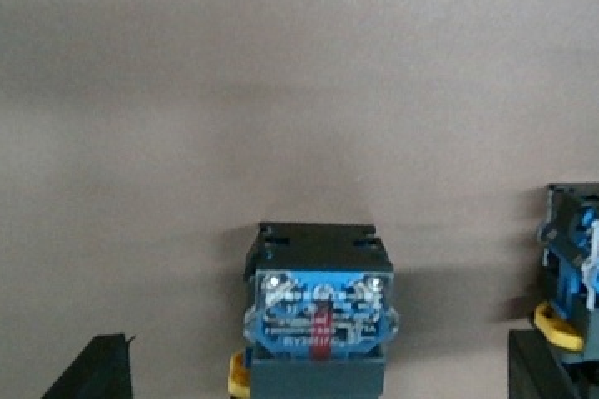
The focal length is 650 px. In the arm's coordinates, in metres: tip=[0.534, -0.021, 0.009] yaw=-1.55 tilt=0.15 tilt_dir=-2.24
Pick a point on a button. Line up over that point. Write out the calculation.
Button: at (308, 374)
Going straight down, the gripper lands at: (318, 343)
Error right in the picture ~ -0.003 m
Error up in the picture ~ -0.001 m
Picture right, in the arm's axes = (cos(yaw), sin(yaw)) = (cos(-1.55), sin(-1.55)) = (0.021, -1.000)
Picture up, in the arm's axes = (-sin(yaw), cos(yaw)) = (1.000, 0.021)
Move = error right * picture right + error up * picture up = -0.003 * (0.021, -1.000) + (-0.001) * (1.000, 0.021) = (-0.001, 0.003) m
Goal = tip + move = (0.534, -0.021) + (-0.001, 0.003) = (0.533, -0.018) m
Length of the move = sqrt((-0.001)**2 + 0.003**2) = 0.003 m
Lined up before the move (within 0.02 m)? 0.003 < 0.02, so yes
